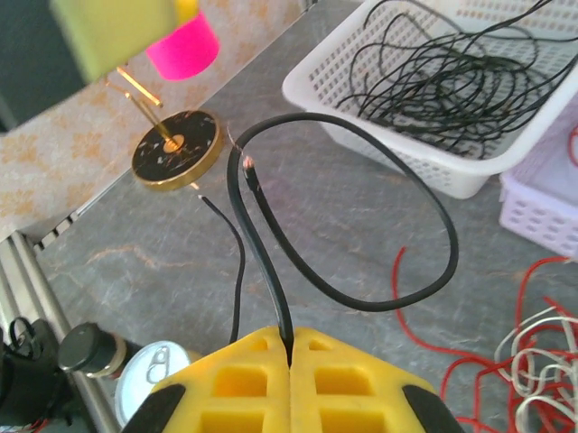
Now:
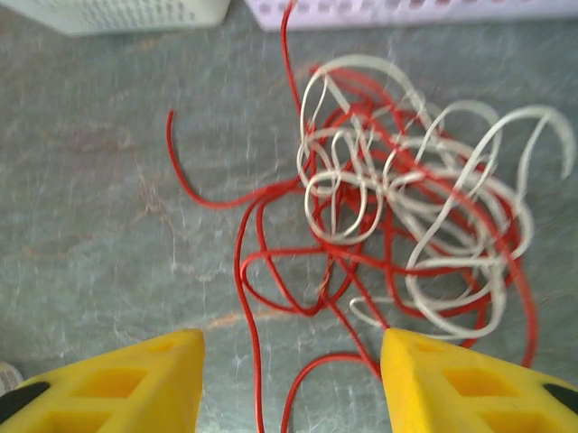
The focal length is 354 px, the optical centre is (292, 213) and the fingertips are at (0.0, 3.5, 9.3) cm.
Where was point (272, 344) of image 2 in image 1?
out of view
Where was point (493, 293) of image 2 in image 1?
out of view
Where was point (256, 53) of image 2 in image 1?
[487, 238]
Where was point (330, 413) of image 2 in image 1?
out of view
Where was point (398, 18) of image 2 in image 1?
out of view
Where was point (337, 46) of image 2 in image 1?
[559, 270]
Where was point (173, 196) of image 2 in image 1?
[384, 313]
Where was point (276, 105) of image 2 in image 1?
[492, 290]
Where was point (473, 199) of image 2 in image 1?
out of view
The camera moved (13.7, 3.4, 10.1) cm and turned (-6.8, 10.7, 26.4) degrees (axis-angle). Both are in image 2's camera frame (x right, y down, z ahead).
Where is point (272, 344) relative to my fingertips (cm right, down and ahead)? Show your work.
Same point in image 1: out of view, so can't triangulate
Depth by eye: about 20.4 cm
Right of the camera = (x - centre x) * depth / focal length = (272 - 292) * 20.4 / 354 = -1.2 cm
Down from the camera = (y - centre y) * depth / focal length = (344 - 213) * 20.4 / 354 = 7.5 cm
From the fingertips = (right, down, depth) - fingertips = (-1.2, 7.5, 20.4) - (0.0, 3.5, 9.3) = (-1.2, 4.0, 11.1) cm
Between the fingers? no
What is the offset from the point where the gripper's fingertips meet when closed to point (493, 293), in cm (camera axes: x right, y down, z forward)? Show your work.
Same point in image 1: out of view, so can't triangulate
Depth by eye: about 17.3 cm
Right of the camera = (x - centre x) * depth / focal length = (493 - 292) * 17.3 / 354 = 9.8 cm
Down from the camera = (y - centre y) * depth / focal length = (293 - 213) * 17.3 / 354 = 3.9 cm
From the fingertips = (right, down, depth) - fingertips = (9.8, 3.9, 17.3) - (0.0, 3.5, 9.3) = (9.8, 0.4, 8.0) cm
Between the fingers? no
